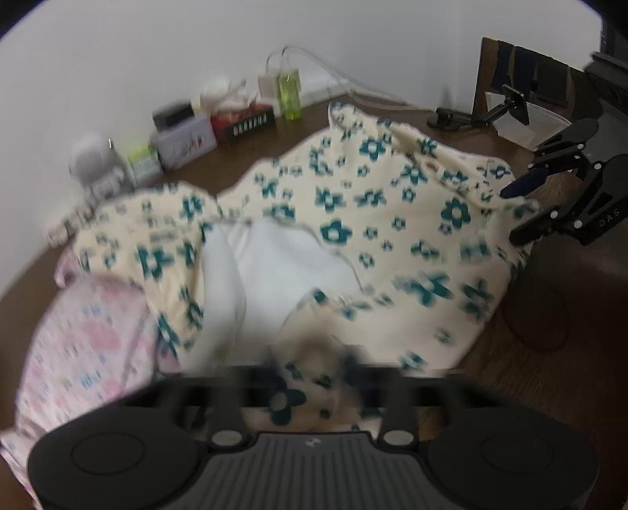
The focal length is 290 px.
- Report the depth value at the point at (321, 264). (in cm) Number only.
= 23.7
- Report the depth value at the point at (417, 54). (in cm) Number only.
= 67.3
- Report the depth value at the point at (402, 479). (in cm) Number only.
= 4.4
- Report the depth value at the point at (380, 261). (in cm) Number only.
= 23.4
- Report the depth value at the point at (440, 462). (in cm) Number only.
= 4.7
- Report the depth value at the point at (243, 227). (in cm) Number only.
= 27.5
